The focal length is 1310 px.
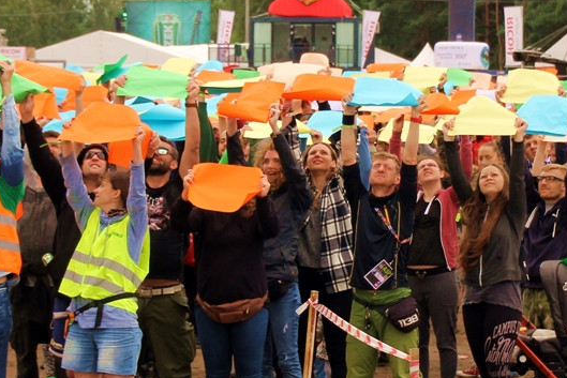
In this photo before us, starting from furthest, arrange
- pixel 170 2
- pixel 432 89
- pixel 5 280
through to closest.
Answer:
pixel 170 2 → pixel 432 89 → pixel 5 280

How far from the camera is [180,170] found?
794 centimetres

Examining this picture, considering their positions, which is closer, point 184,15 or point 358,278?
point 358,278

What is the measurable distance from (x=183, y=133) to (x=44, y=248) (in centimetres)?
162

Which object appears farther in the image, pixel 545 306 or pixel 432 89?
pixel 432 89

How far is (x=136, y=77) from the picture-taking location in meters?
9.65

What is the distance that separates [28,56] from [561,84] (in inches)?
1076

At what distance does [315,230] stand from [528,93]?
3.06 metres

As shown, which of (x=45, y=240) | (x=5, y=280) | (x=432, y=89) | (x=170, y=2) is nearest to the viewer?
(x=5, y=280)

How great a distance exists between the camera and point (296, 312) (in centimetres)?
747

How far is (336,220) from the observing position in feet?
25.5

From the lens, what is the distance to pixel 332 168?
776cm

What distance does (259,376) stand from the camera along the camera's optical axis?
728cm

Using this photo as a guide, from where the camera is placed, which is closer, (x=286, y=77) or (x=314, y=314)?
(x=314, y=314)

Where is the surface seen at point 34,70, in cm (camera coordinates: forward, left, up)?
(985, 186, 89)

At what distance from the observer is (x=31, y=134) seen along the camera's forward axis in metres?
6.70

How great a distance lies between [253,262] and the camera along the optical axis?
709 centimetres

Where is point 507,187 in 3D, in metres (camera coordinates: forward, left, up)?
(7.50, -1.29, 0.01)

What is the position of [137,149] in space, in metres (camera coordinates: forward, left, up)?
(6.32, 0.70, 0.19)

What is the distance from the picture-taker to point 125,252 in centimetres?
650

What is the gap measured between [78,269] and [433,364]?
16.0 feet

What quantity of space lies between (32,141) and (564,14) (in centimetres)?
5688

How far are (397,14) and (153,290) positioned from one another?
2781 inches
